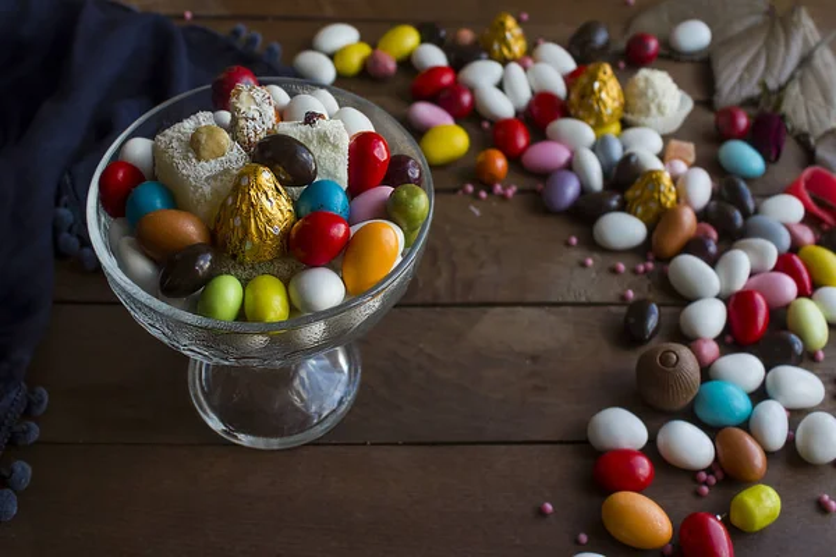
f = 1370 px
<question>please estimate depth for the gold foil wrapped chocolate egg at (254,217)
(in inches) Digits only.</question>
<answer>19.9</answer>
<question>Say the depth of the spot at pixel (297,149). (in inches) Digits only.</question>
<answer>20.4</answer>
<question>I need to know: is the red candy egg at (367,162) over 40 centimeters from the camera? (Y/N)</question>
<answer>Y.</answer>
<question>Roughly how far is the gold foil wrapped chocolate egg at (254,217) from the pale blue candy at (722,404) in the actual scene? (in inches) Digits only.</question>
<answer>9.0</answer>
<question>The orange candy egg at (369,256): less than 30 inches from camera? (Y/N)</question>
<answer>Y.</answer>
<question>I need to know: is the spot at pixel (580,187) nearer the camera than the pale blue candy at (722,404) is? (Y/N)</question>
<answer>N.</answer>
